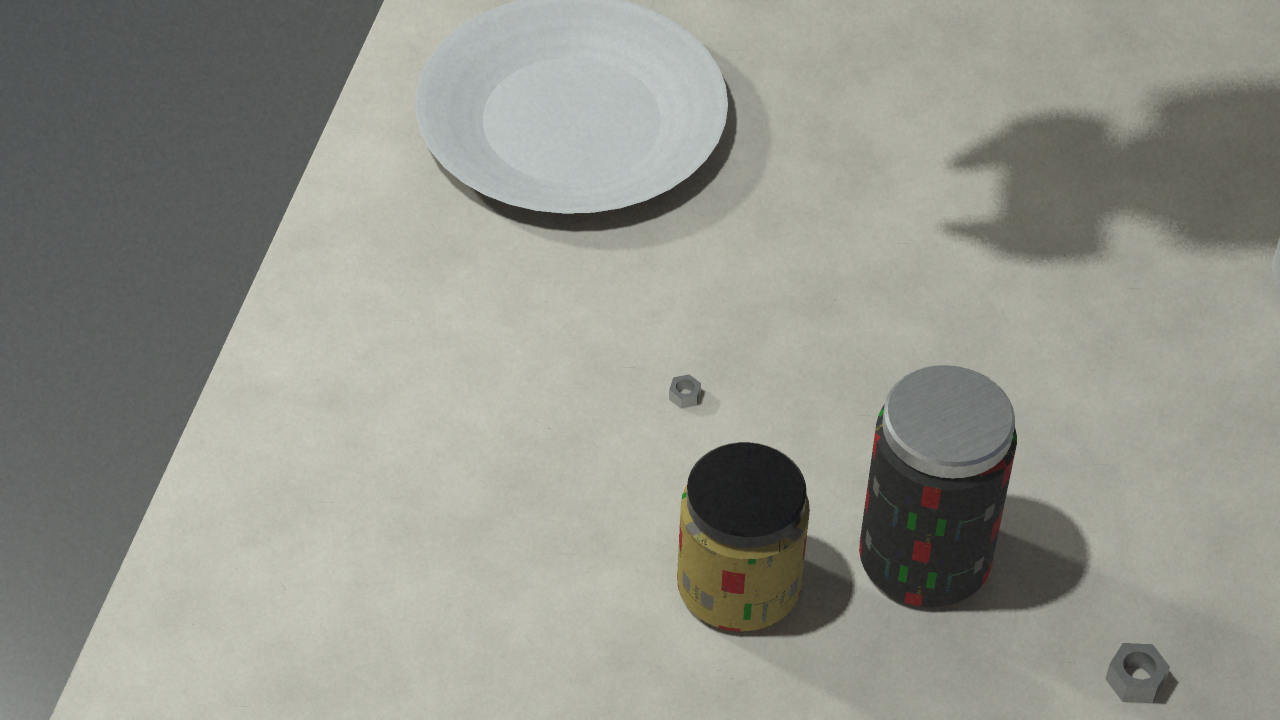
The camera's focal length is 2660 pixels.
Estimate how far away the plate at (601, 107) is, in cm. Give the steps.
True size ≈ 22.5 cm
Edges: (415, 107), (727, 107)
Size in pixels = 727 - 415 = 312 px
Distance = focal length * true size / size in pixels = 2660 * 22.5 / 312 = 191.8 cm
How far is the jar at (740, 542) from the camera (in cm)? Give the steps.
True size ≈ 11.9 cm
Edges: (731, 630), (752, 443)
Size in pixels = sqrt((752 - 731)^2 + (630 - 443)^2) = 188 px
Distance = focal length * true size / size in pixels = 2660 * 11.9 / 188 = 168.4 cm
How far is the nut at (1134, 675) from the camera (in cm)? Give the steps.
True size ≈ 4.0 cm
Edges: (1121, 699), (1153, 645)
Size in pixels = sqrt((1153 - 1121)^2 + (699 - 645)^2) = 63 px
Distance = focal length * true size / size in pixels = 2660 * 4.0 / 63 = 168.9 cm
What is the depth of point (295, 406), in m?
1.765
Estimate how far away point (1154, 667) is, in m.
1.630
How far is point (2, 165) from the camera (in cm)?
273.6
